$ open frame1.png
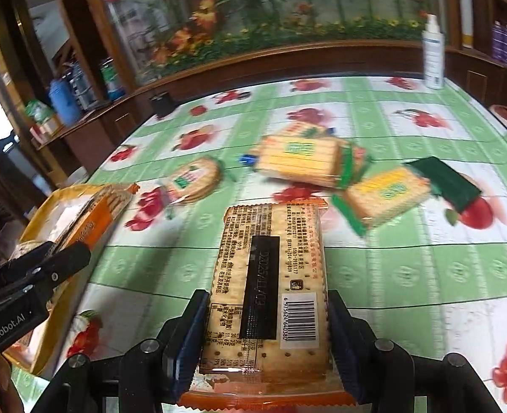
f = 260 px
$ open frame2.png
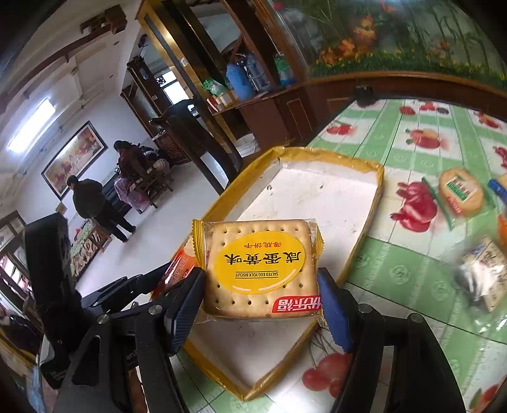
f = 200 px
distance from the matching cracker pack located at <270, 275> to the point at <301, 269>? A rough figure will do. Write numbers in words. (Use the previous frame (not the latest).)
fifteen millimetres

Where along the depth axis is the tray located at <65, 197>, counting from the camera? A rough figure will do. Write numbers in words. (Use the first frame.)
three hundred eighty-two millimetres

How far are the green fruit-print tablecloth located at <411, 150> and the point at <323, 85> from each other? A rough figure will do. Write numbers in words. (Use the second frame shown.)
one thousand one hundred six millimetres

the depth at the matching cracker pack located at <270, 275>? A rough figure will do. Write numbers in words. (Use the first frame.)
one hundred fourteen millimetres

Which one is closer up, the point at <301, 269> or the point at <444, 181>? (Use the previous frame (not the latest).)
the point at <301, 269>

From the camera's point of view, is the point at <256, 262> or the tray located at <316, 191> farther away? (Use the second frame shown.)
the tray located at <316, 191>

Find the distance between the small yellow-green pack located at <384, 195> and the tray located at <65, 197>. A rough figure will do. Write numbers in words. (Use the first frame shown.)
four hundred ninety-two millimetres

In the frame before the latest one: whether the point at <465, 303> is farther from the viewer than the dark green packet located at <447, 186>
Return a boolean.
false

